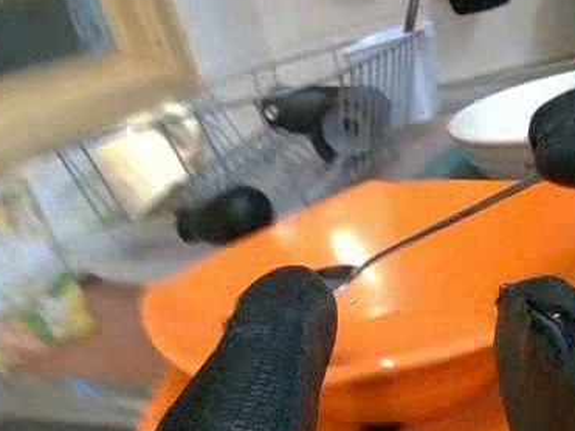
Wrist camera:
How far into the scene is the point at (324, 45), counting from the camera? I need it in m.
Answer:
0.874
Taking 0.46 m as the threshold, is the point at (206, 165) beyond it from the camera? Yes or no?
Answer:
Yes
Compare the point at (44, 76) with the point at (110, 168): which one is closer to the camera?
Answer:
point at (110, 168)
Guess how far the point at (408, 135) is from the lens. I need it in m.
Answer:
0.663
What's the distance to the point at (371, 286) from the camera position? I need it in m.
Answer:
0.325
